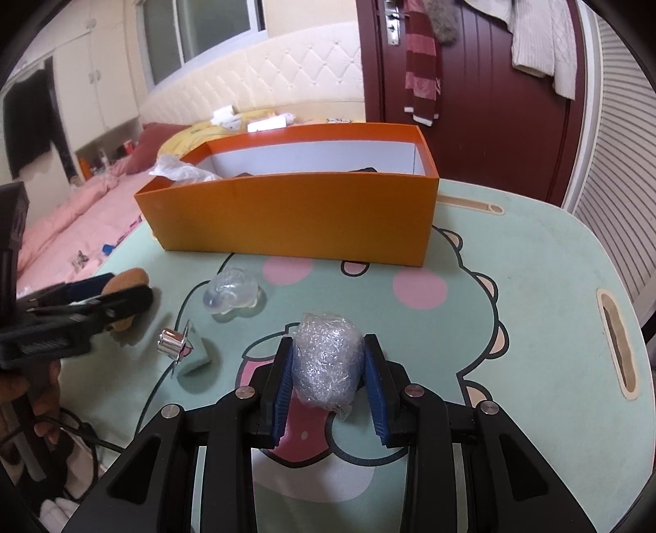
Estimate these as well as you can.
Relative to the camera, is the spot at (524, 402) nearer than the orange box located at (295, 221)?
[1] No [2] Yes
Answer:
[2] Yes
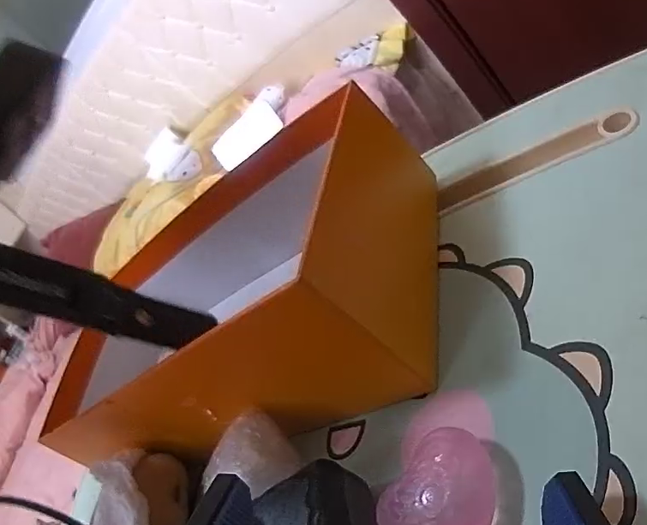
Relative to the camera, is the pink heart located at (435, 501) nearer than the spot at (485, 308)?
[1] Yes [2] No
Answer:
[1] Yes
